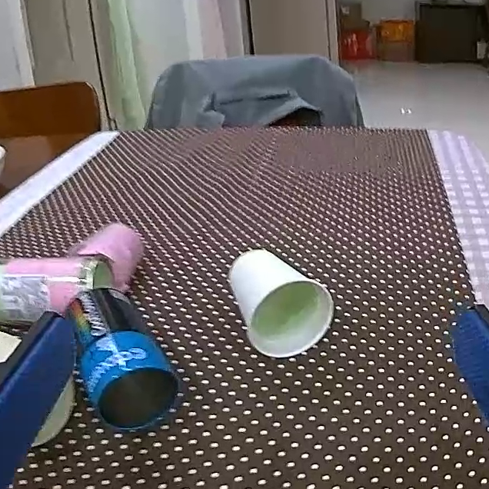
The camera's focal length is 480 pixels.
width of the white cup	9.9 cm
